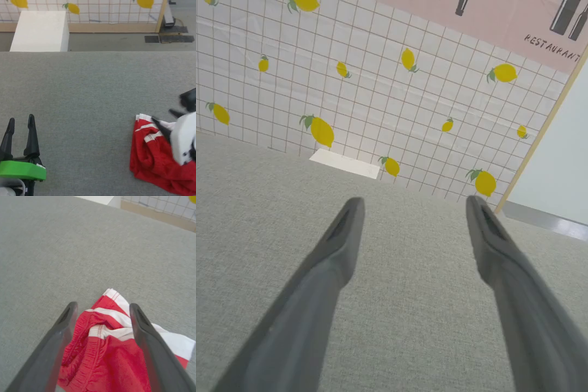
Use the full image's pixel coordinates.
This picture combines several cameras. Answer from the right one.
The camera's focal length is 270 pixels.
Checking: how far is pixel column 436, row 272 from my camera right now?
I'd say 27.9 cm.
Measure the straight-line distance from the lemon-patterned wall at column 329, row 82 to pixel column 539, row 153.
About 84.0 cm apart.
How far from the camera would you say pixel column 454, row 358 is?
About 20.7 cm from the camera.
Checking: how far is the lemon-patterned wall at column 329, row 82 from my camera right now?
81.4 cm from the camera.
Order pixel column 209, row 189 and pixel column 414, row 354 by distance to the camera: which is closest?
Pixel column 414, row 354 sits closer.
